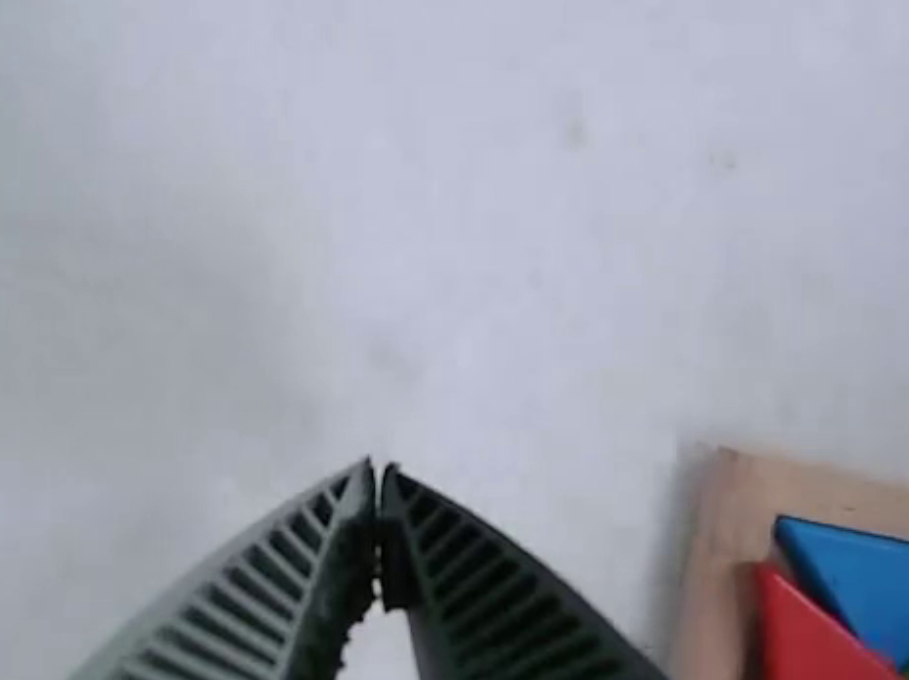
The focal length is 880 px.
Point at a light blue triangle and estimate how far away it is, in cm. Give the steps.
Location: (902, 595)
Endpoints: (878, 654), (902, 541)
Apparent span = sqrt((902 - 878)^2 + (654 - 541)^2) = 116 px
Physical span: about 2.0 cm
Depth = focal length * physical span / apparent span = 880 * 2.0 / 116 = 15.2 cm
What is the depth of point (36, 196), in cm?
15.6
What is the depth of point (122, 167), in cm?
15.7
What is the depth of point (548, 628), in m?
0.09
